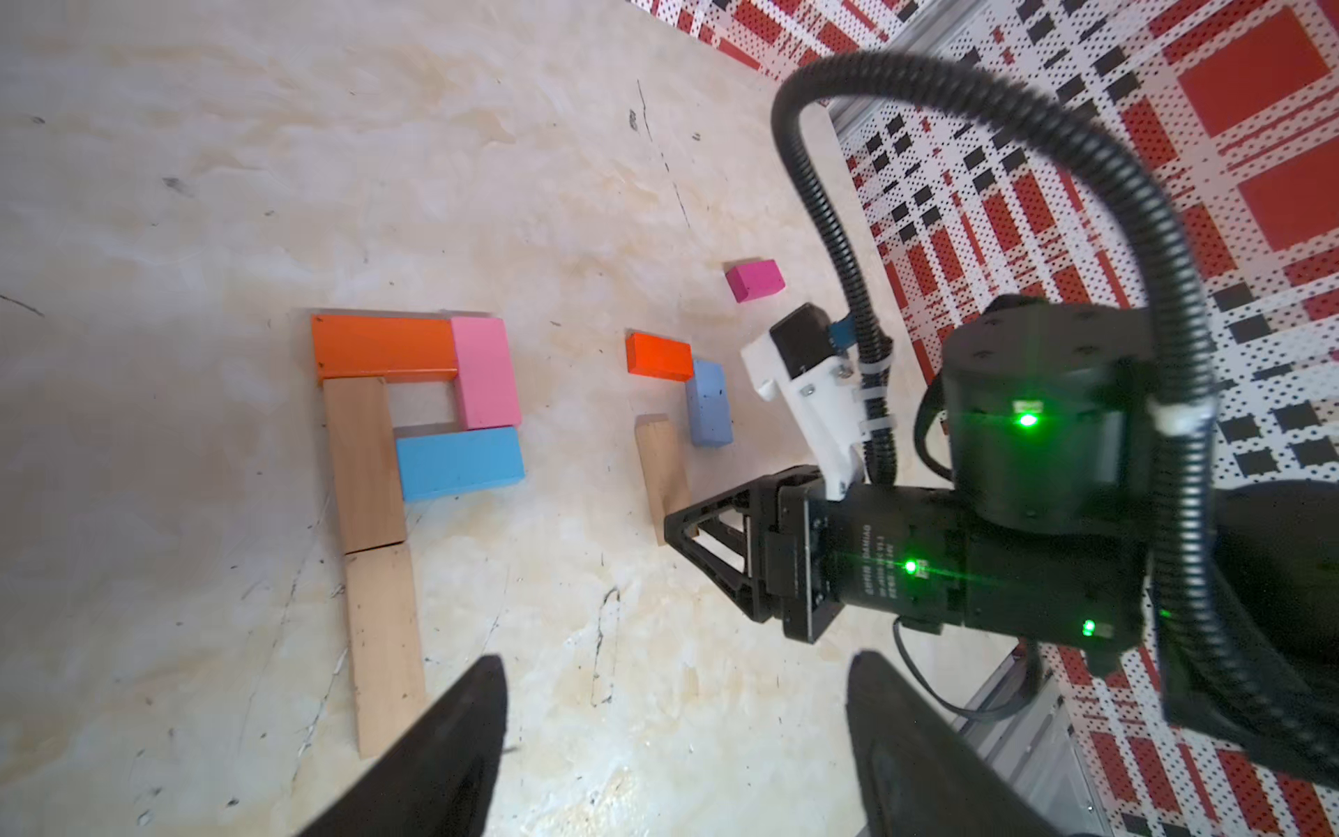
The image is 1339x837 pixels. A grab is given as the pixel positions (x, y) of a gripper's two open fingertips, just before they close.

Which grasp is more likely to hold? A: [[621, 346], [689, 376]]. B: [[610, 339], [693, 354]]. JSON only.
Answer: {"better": "B", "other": "finger_hits_object"}

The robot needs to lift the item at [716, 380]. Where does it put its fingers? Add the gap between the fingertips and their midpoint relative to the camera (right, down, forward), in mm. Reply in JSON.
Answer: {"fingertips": [[672, 331], [679, 432]], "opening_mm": 78, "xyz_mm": [-1, -24, 352]}

